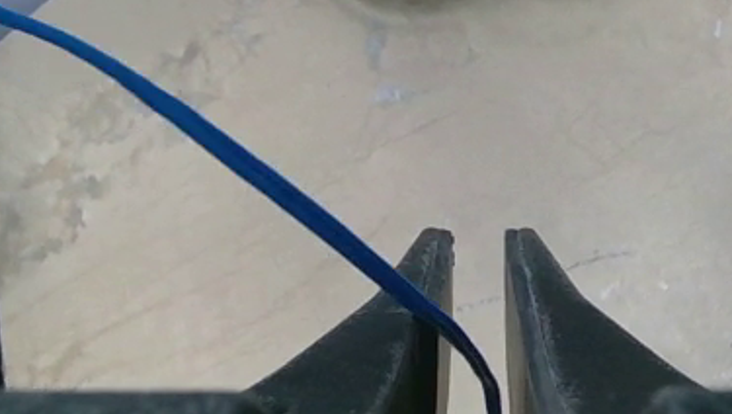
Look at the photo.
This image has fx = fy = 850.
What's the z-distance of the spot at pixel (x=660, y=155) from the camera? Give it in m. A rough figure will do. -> 0.32 meters
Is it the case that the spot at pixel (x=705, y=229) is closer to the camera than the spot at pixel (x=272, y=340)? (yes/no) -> yes
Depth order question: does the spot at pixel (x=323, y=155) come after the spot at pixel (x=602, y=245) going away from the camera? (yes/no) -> yes
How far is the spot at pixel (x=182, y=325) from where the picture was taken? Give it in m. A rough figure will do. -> 0.42 meters
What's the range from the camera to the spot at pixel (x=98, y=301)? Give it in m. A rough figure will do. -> 0.46 meters
